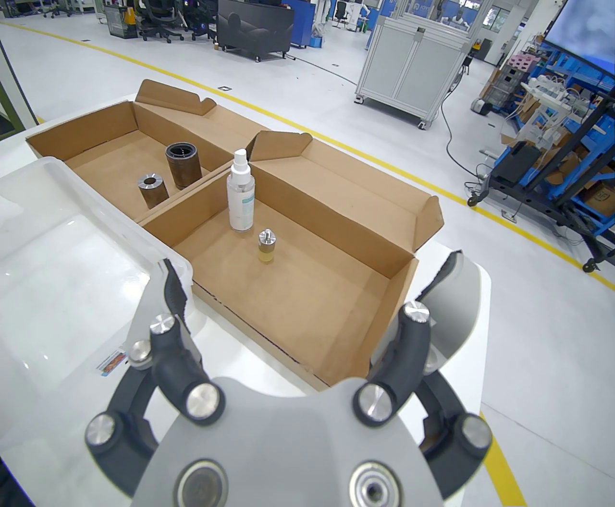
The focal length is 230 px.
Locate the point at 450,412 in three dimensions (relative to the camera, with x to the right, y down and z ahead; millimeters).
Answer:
(53, 57, 73)

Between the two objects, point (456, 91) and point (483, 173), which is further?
point (456, 91)

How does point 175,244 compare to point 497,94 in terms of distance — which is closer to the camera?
point 175,244

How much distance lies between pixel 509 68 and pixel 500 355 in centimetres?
486.3

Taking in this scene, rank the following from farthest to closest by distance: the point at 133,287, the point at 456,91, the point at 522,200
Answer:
1. the point at 456,91
2. the point at 522,200
3. the point at 133,287

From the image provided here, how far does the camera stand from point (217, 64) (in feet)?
9.18

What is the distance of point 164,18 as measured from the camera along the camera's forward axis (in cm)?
304.8

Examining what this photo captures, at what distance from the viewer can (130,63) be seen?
94.07 inches

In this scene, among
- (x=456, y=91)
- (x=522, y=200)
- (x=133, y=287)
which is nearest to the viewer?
(x=133, y=287)

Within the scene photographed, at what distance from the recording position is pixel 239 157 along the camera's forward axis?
295 millimetres

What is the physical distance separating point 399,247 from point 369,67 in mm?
3008

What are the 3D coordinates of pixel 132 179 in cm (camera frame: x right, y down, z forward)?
(-31.1, -12.3, 43.2)

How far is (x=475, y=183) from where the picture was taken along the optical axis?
6.295 feet

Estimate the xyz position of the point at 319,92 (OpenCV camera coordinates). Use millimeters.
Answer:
(282, -1843, 2734)

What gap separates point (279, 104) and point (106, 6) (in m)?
3.24

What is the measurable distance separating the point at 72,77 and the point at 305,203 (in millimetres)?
3067

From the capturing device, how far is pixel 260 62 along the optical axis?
3136mm

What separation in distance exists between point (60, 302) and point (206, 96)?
7.938 ft

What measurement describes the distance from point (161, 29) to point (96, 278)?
4.61 m

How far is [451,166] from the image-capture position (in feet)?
6.72

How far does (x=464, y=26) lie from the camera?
2.20 metres

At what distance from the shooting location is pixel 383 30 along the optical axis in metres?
2.22

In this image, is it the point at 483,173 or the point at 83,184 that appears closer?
the point at 83,184
